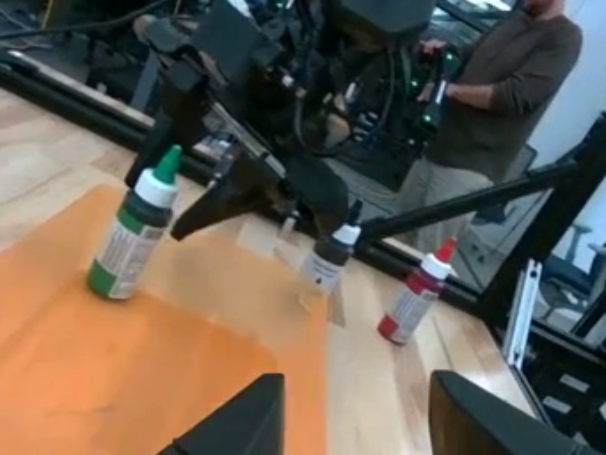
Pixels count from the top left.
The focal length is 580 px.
If the end effector travels 600 millimeters straight along where it's pointed, does it stop short of the green-tipped bottle near (141,223)? Yes or no?
No
Tell me the sideways offset of the green-tipped bottle near (141,223) relative to the end effector.
Left by 130 millimeters
